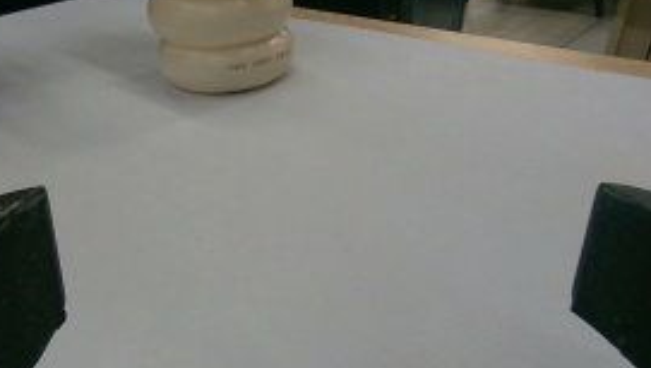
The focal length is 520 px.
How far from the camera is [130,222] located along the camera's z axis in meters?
0.243

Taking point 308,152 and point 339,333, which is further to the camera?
point 308,152

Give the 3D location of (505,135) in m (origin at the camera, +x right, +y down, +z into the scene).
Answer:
(0.102, -0.027, 0.309)

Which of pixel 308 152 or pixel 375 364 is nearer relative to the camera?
pixel 375 364

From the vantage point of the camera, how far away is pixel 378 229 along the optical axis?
0.771ft

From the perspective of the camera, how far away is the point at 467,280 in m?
0.205

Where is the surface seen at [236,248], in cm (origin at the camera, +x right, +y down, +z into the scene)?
(-3.9, 2.8, 22.4)

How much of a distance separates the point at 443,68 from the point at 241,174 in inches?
7.99

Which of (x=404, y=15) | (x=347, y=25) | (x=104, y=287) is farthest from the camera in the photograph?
(x=404, y=15)

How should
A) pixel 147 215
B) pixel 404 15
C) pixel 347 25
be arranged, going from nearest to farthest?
pixel 147 215 → pixel 347 25 → pixel 404 15

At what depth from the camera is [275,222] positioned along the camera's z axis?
0.791 feet

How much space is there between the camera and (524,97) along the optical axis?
35.5cm

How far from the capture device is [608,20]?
2.998 meters

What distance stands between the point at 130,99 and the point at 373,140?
0.185m

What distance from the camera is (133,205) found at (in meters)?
0.255

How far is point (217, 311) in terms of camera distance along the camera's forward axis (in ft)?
0.630

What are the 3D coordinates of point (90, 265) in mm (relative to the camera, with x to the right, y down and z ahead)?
(-101, 35, 215)

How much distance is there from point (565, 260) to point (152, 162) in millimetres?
214

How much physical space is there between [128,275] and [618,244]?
0.592 feet

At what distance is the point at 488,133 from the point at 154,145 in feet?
0.648

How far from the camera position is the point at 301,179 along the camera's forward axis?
273 mm

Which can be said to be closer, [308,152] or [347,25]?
[308,152]

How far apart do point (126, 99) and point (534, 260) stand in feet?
0.964
